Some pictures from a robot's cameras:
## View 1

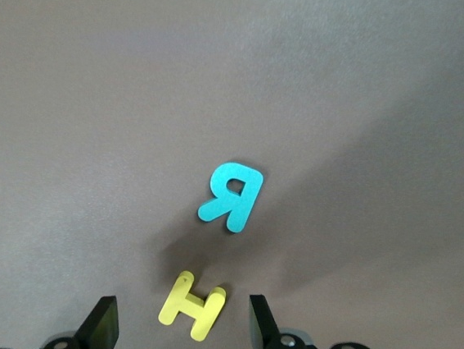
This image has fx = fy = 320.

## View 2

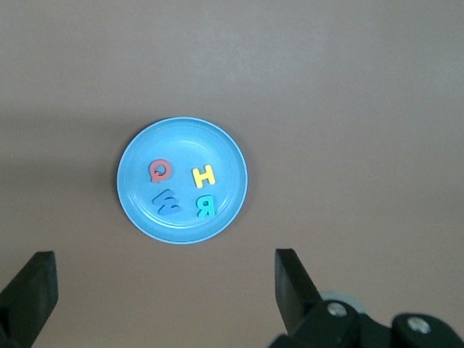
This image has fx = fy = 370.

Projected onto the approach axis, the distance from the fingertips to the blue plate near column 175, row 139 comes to 407 mm.
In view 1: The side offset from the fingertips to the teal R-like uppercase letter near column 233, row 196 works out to 26 mm to the right.
